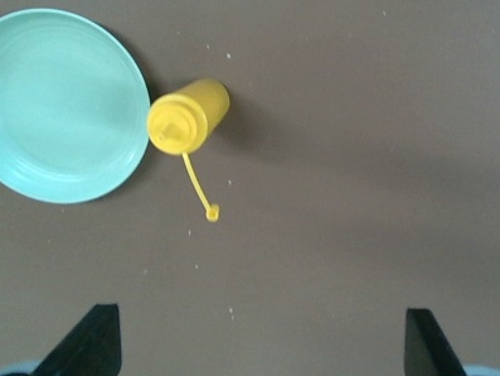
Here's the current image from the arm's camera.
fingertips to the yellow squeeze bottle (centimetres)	23
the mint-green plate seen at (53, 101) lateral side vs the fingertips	left
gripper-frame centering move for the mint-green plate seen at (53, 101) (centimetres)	24 left, 6 up
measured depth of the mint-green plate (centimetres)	51
